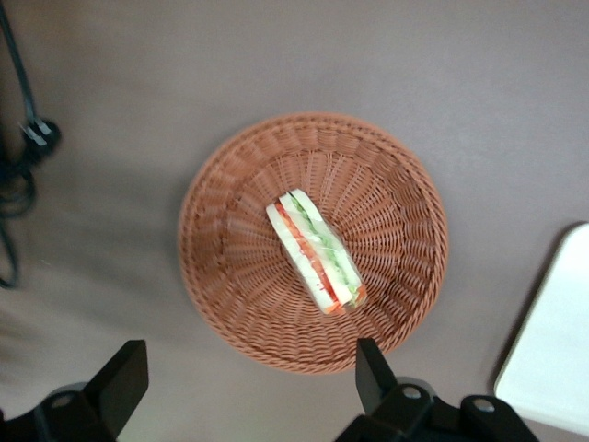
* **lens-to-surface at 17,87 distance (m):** 0.42
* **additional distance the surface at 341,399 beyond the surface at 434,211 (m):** 0.11
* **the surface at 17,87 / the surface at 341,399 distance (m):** 0.57
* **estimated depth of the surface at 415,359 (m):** 0.47
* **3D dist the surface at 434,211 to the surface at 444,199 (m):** 0.06
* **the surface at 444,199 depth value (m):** 0.42
